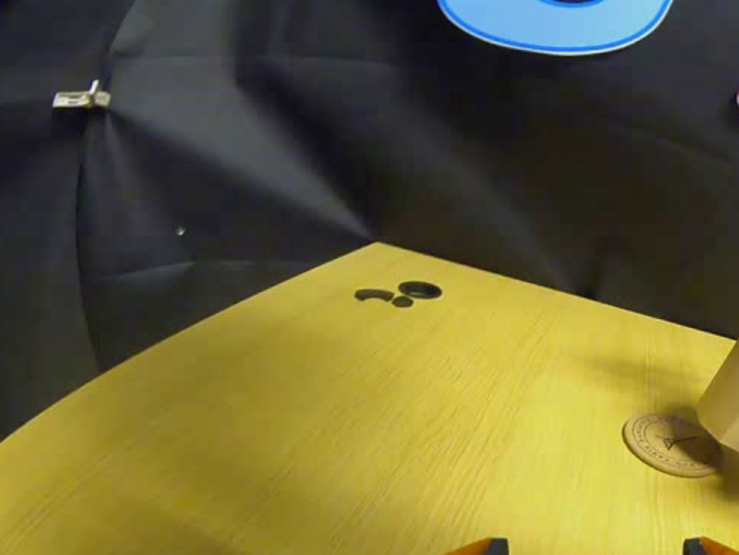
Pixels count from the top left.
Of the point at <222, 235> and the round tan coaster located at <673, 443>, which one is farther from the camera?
point at <222, 235>
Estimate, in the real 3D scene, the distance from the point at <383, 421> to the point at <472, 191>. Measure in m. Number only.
0.41
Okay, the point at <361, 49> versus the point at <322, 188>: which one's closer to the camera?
point at <361, 49>
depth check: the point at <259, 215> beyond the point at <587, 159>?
Yep.
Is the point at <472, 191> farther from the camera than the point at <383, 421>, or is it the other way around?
point at <472, 191>
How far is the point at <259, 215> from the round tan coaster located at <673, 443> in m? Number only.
0.64
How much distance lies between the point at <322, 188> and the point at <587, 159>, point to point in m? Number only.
0.38
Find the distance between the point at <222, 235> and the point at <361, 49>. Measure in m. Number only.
0.35
